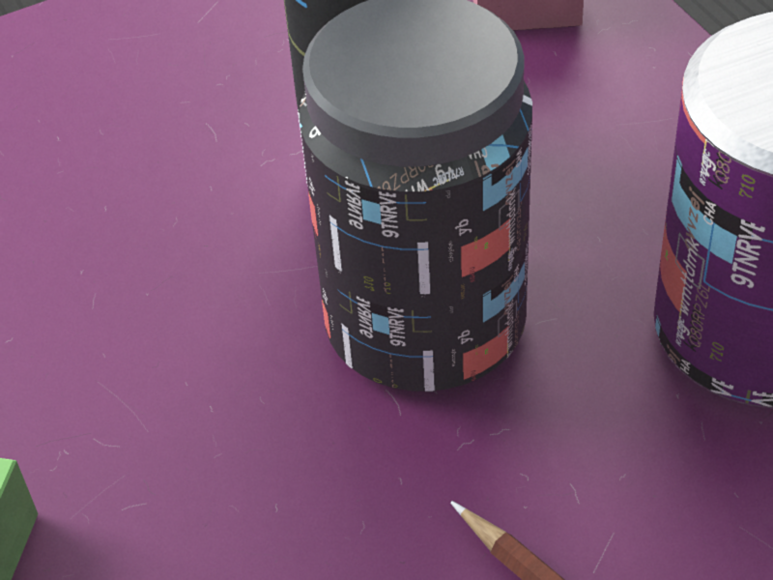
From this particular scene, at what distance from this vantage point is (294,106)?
1.970ft

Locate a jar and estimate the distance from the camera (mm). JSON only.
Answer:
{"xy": [419, 188], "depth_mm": 426}

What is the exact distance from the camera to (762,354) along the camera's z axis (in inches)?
18.40

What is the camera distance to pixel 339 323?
491mm

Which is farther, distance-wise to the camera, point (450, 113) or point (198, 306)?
point (198, 306)

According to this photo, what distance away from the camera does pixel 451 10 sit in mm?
447

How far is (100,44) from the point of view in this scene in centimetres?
63.2

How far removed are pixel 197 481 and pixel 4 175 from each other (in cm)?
16.9

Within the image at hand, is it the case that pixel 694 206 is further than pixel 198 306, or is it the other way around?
pixel 198 306

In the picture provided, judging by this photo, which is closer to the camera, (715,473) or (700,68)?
(700,68)

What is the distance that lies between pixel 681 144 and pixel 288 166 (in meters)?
0.183

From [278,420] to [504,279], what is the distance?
0.296 feet

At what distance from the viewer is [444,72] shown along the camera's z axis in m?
0.429

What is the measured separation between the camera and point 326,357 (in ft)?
1.689

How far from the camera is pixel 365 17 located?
0.447 m

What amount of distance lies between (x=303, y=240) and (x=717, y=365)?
159mm

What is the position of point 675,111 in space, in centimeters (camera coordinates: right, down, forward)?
(11.3, -7.0, 58.8)

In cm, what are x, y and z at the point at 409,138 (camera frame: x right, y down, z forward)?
(0.6, -4.2, 41.5)
